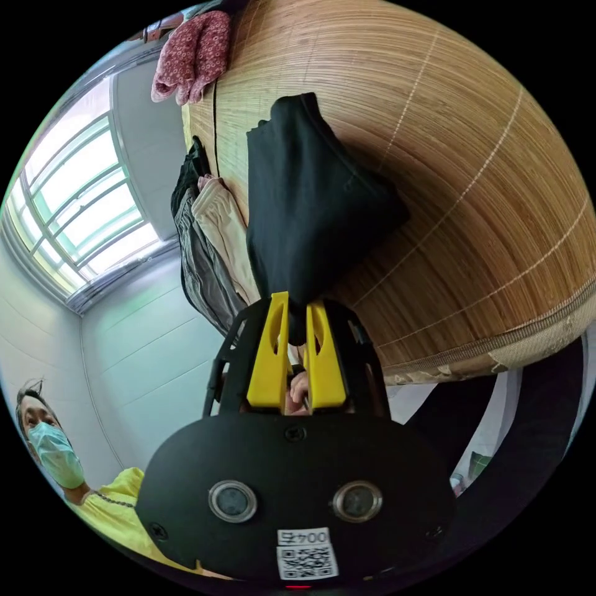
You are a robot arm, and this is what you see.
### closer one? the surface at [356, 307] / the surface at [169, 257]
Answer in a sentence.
Looking at the surface at [356, 307] and the surface at [169, 257], the camera sits closer to the surface at [356, 307].

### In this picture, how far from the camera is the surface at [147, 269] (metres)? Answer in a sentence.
From where the picture was taken, the surface at [147, 269] is about 1.82 metres away.

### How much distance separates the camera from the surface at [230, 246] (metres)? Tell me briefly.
The camera depth at the surface at [230, 246] is 0.48 metres.

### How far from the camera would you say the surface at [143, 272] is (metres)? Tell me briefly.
The surface at [143, 272] sits 1.78 metres from the camera.

